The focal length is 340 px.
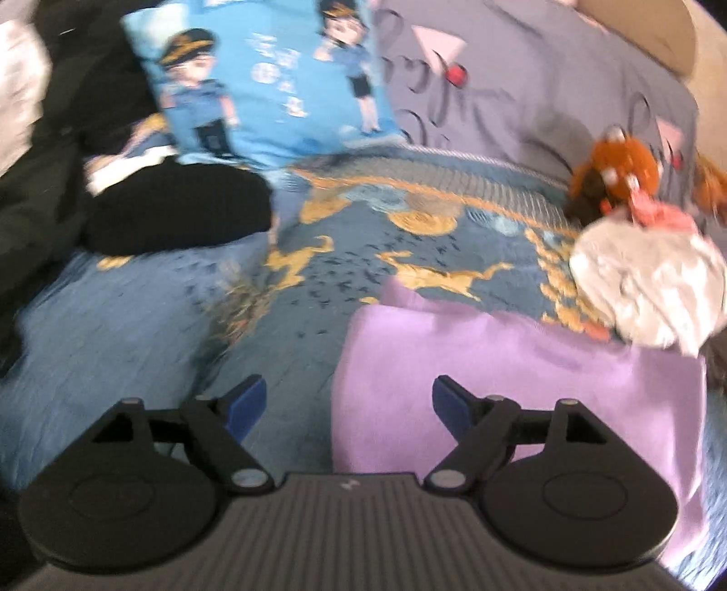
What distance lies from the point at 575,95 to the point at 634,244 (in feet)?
1.15

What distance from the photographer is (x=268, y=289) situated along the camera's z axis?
40.4cm

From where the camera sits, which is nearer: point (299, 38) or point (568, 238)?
point (299, 38)

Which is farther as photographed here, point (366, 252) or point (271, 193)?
point (271, 193)

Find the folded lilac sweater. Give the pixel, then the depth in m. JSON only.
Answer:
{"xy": [523, 382], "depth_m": 0.238}

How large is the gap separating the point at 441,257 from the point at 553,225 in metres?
0.28

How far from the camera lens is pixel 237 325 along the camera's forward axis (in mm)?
376

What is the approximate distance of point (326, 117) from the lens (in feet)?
1.64

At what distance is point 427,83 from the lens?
57.5 centimetres

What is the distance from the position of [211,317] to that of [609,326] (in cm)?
48.6

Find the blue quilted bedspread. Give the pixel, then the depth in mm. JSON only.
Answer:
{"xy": [136, 346], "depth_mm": 276}

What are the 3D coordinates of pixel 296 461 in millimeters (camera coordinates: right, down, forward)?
(-38, 119, 223)

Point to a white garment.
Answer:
[645,291]

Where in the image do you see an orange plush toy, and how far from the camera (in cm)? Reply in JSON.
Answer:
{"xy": [614, 173], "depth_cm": 43.7}

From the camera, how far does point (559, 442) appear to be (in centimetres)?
6.7

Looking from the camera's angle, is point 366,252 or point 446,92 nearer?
point 366,252

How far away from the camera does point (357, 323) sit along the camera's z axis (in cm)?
24.8

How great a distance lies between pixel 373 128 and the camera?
21.84 inches

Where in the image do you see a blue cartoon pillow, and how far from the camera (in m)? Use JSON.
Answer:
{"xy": [273, 82], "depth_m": 0.433}

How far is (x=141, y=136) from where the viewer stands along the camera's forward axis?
48.2 cm

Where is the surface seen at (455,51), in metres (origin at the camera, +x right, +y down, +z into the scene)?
(0.218, -0.497, 0.525)

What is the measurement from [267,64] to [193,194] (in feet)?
0.77
